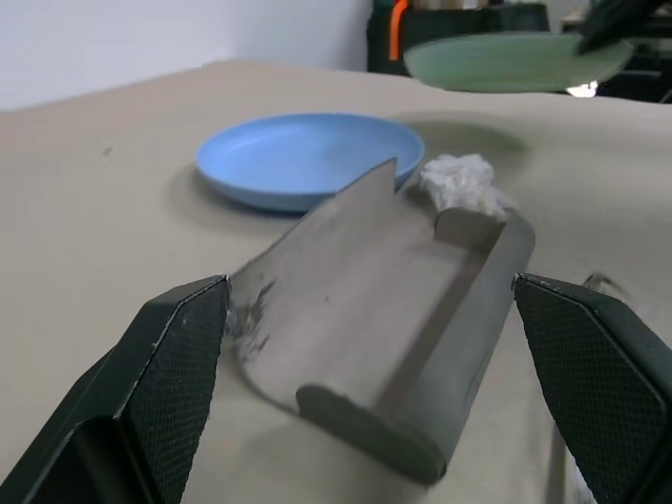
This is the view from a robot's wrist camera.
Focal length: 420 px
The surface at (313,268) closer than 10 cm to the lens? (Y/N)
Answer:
N
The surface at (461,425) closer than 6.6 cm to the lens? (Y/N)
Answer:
N
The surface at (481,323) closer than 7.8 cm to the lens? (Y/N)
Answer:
N
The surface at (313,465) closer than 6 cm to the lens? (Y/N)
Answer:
N
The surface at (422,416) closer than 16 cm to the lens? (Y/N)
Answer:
Y
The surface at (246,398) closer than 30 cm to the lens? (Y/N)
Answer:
Y
